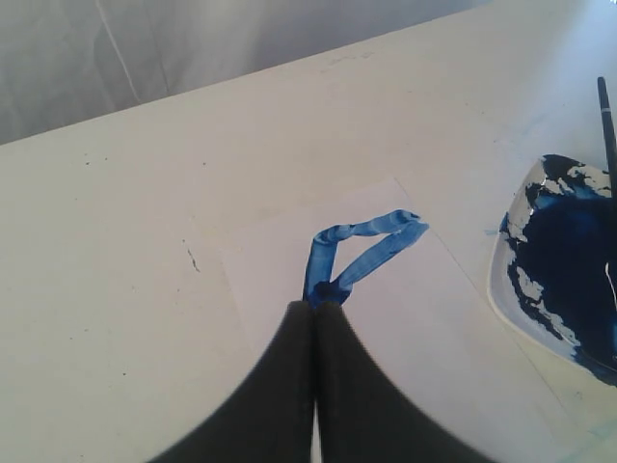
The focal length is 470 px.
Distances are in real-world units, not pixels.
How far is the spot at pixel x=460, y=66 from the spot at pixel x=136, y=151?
0.470 m
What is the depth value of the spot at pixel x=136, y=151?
0.579 m
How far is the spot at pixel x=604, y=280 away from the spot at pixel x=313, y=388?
0.457 m
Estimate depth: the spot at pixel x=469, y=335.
0.420 m
